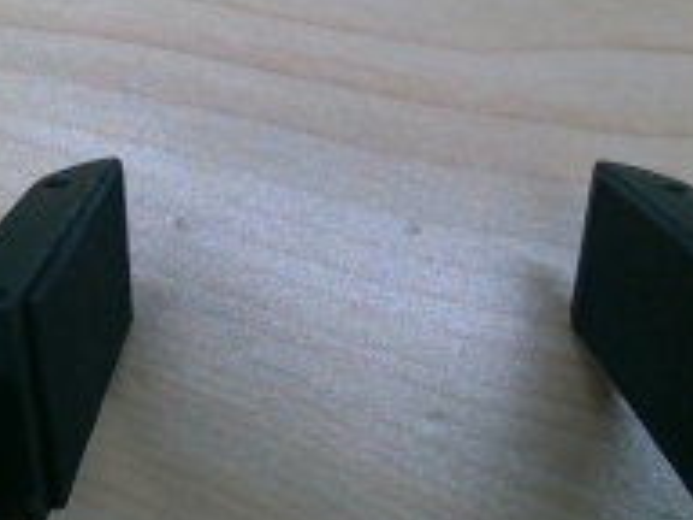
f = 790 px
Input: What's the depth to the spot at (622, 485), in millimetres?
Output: From the viewpoint of this photo, the spot at (622, 485) is 103 millimetres away.
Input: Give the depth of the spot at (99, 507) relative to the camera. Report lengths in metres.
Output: From the lens, the spot at (99, 507) is about 0.097 metres away.
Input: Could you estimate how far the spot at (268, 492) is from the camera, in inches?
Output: From the lens, the spot at (268, 492) is about 3.9 inches away.
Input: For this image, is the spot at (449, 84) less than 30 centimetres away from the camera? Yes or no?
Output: Yes
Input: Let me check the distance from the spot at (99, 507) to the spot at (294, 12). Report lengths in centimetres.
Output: distance from the spot at (99, 507) to the spot at (294, 12) is roughly 8.3 centimetres
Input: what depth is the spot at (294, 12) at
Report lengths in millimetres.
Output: Measured from the camera, the spot at (294, 12) is 131 millimetres away.
